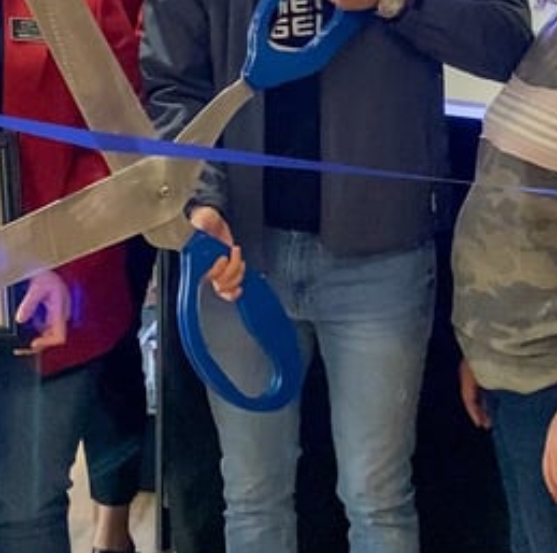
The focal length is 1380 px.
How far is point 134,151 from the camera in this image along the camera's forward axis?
1.62m

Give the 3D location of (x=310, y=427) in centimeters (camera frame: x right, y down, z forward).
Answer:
(5, 24, 222)

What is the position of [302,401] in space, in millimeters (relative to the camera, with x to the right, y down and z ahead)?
(37, 196, 2196)

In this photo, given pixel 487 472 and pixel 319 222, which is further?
pixel 487 472

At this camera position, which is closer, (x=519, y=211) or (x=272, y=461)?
(x=519, y=211)

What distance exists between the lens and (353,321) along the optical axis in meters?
1.86

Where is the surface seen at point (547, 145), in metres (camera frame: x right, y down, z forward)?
(0.32, -0.16, 1.64)

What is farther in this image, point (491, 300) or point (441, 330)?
point (441, 330)

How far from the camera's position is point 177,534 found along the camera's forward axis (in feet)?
7.69

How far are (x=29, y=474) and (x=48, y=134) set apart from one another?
52 cm

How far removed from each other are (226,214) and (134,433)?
0.83 meters

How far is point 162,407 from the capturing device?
7.62 ft

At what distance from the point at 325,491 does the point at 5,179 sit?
2.75ft

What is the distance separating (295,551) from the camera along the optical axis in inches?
82.5

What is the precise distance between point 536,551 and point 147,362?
4.74ft

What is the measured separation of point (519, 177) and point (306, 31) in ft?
1.10

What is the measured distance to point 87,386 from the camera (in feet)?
6.36

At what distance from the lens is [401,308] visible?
1862mm

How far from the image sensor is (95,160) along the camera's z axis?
1.80m

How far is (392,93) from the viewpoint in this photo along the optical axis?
5.93ft

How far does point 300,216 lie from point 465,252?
241mm
